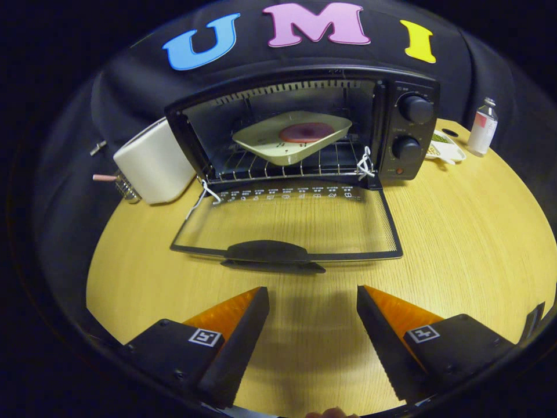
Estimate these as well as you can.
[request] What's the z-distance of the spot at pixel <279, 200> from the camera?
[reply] Its depth is about 28.4 cm.
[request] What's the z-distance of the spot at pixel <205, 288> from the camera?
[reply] Its depth is about 21.4 cm.
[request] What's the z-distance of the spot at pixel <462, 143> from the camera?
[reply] Its depth is about 29.0 cm.
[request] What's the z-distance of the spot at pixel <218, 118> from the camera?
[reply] Its depth is about 27.3 cm.
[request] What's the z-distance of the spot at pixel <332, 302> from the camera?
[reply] Its depth is about 16.9 cm.
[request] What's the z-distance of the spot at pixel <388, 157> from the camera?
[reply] Its depth is about 20.3 cm.
